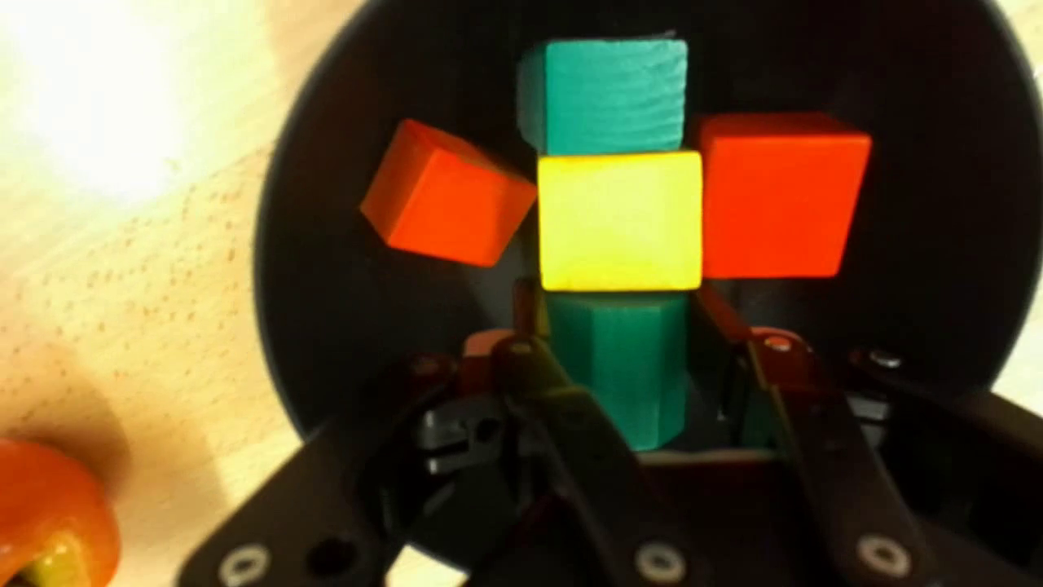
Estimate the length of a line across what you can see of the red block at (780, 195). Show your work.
Actual span ~ 3.7 cm
Edge pixels: (703, 196), (858, 195)
Apparent span = sqrt((858 - 703)**2 + (196 - 195)**2) = 155 px
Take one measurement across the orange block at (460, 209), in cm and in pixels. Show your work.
Actual span ~ 3.9 cm
Edge pixels: (378, 170), (513, 234)
Apparent span = sqrt((513 - 378)**2 + (234 - 170)**2) = 149 px
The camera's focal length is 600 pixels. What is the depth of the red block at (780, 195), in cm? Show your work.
Depth = focal length * actual span / apparent span = 600 * 3.7 / 155 = 14.3 cm
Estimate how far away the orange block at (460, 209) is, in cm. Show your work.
Depth = focal length * actual span / apparent span = 600 * 3.9 / 149 = 15.7 cm
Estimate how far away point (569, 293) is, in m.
0.149
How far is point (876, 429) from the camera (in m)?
0.117
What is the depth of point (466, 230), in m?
0.154
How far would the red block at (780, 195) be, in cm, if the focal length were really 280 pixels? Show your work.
Depth = focal length * actual span / apparent span = 280 * 3.7 / 155 = 6.7 cm
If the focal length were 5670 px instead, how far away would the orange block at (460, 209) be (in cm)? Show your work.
Depth = focal length * actual span / apparent span = 5670 * 3.9 / 149 = 148.4 cm
